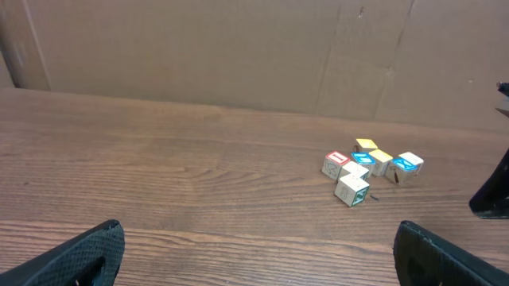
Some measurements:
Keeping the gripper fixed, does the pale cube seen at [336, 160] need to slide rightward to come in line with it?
no
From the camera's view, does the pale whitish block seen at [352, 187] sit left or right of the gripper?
right
